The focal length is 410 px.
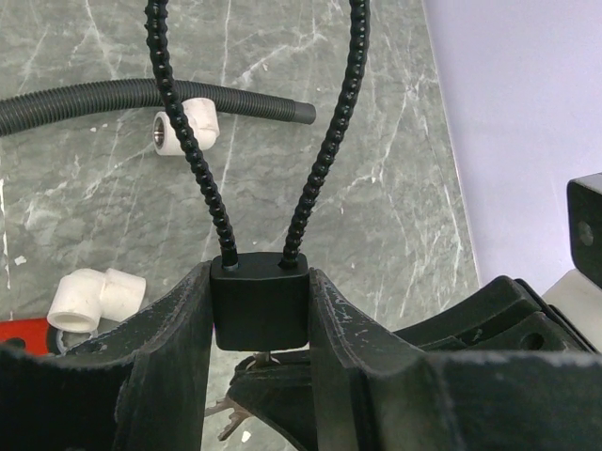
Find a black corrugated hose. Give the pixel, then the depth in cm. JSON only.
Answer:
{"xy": [71, 99], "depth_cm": 31.2}

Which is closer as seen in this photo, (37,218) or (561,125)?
(37,218)

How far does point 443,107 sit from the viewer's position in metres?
0.668

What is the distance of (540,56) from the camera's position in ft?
1.981

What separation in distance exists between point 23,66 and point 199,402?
33.4 centimetres

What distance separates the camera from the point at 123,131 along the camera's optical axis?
352mm

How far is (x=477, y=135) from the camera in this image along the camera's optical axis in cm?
68.5

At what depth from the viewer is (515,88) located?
2.074 feet

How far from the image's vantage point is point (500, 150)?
0.655 meters

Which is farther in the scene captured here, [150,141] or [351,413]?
[150,141]

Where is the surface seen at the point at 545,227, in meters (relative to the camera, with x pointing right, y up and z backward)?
(0.359, -0.004, -0.612)

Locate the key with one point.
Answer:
(264, 357)

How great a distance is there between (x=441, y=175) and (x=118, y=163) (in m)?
0.468

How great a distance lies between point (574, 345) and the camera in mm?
133

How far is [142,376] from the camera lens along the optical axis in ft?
0.206

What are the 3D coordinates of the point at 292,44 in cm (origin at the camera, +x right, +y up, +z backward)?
(-1.1, 21.9, -49.1)

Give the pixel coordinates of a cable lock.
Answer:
[260, 303]

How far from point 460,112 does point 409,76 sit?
0.455ft

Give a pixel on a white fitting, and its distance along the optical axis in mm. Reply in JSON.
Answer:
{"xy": [204, 121], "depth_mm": 364}

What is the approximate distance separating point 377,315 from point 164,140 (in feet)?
1.037

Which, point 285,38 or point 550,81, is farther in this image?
point 550,81
